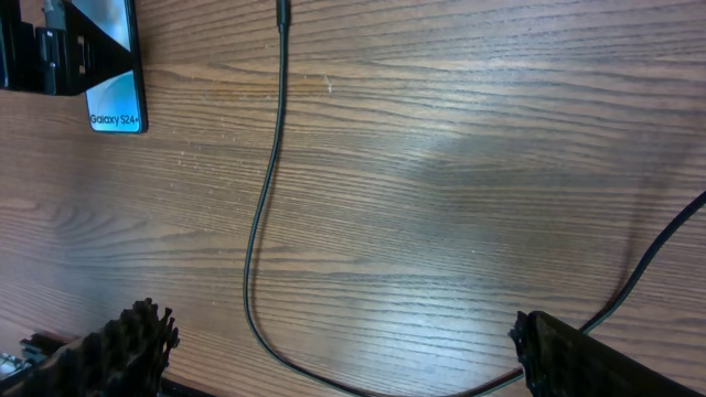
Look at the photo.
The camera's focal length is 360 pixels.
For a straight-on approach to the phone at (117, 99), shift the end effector 23.5 cm left and 1.2 cm up.
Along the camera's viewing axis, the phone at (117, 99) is 35.7 cm out.
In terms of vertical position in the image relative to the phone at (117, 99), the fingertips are further down.
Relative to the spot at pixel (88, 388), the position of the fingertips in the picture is higher.
